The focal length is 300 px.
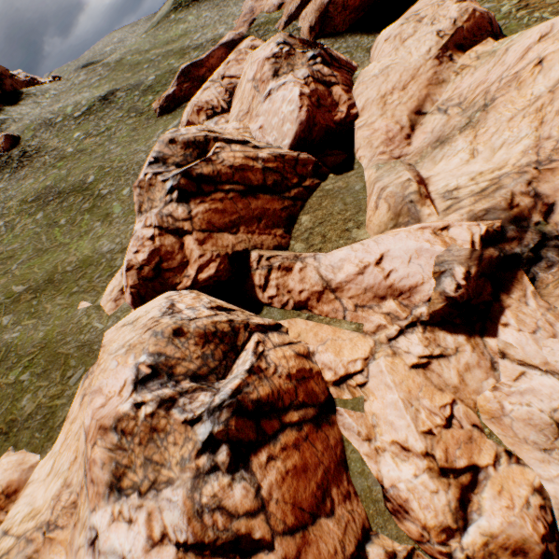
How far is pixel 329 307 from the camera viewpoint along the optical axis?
680 inches

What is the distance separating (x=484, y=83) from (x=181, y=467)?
26.5 m

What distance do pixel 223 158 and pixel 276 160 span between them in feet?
13.2

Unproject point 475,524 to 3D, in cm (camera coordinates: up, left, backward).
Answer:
(-839, -674, -1017)

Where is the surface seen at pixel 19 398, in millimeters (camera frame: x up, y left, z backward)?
(-8041, 17629, -20613)

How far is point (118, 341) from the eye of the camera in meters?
14.7

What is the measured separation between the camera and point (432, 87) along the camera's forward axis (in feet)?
73.6

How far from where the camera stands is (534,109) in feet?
51.5

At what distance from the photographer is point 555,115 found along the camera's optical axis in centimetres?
1490

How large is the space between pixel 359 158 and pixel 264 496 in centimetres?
2256

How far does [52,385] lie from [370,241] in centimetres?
2285

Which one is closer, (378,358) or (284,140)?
(378,358)

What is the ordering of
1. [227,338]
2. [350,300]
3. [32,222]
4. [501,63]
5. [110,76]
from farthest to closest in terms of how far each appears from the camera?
[110,76]
[32,222]
[501,63]
[350,300]
[227,338]

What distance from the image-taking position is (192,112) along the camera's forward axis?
32503 mm

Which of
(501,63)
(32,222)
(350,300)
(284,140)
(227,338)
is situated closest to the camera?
(227,338)

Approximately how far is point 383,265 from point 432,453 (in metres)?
8.79

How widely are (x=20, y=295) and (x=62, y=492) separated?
2018cm

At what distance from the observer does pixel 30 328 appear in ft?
79.4

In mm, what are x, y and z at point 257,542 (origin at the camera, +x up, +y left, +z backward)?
(-8381, 702, -9560)

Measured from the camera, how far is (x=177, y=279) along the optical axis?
63.7 ft

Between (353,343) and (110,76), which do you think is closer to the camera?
(353,343)

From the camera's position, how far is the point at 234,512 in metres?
9.83

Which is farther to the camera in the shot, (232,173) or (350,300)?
(232,173)
